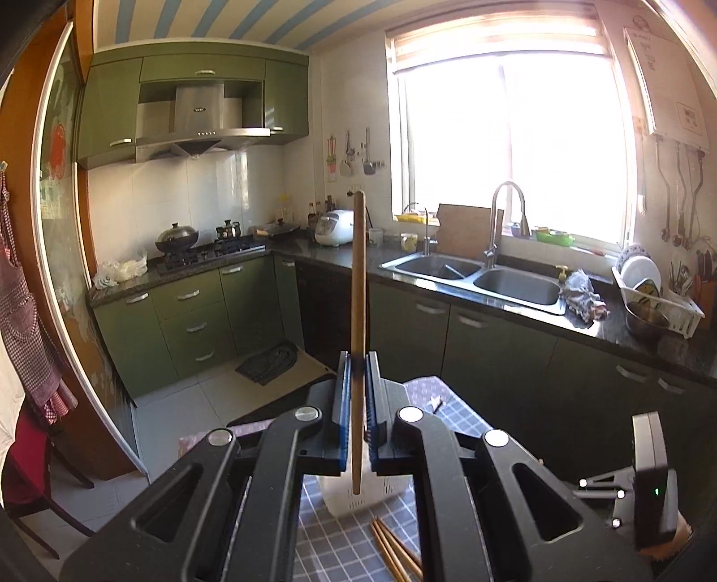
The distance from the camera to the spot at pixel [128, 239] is 1.44 m.
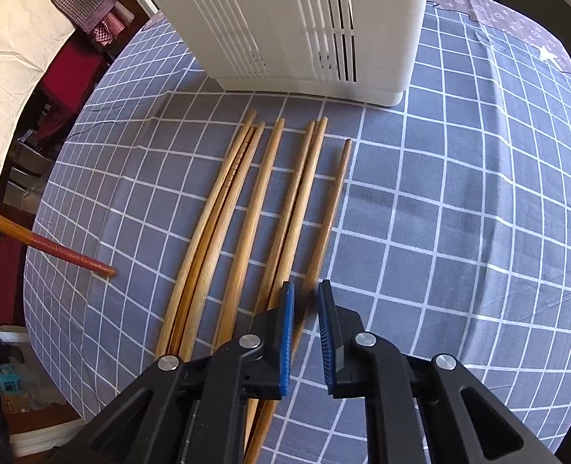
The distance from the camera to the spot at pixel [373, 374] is 0.06 m.
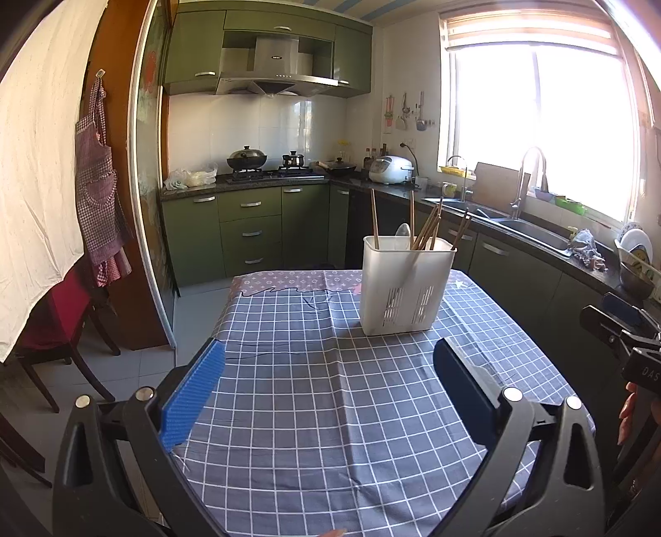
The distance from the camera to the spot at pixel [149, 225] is 1.13 m.
